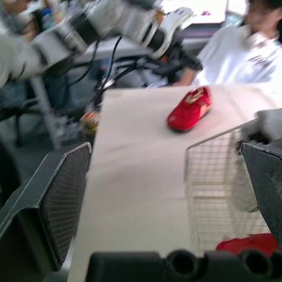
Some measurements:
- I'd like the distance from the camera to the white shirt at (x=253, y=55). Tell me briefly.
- Estimated at 40.4 inches.
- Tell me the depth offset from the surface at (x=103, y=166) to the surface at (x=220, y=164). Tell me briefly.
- Looks like -3.8 inches.
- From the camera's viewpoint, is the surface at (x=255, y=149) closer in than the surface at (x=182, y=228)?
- yep
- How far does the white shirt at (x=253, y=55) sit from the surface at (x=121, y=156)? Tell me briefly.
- Roughly 34.7 inches in a straight line.
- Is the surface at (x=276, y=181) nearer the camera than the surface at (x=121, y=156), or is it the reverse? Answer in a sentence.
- The surface at (x=276, y=181) is in front.
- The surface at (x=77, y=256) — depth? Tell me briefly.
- About 13.2 inches.
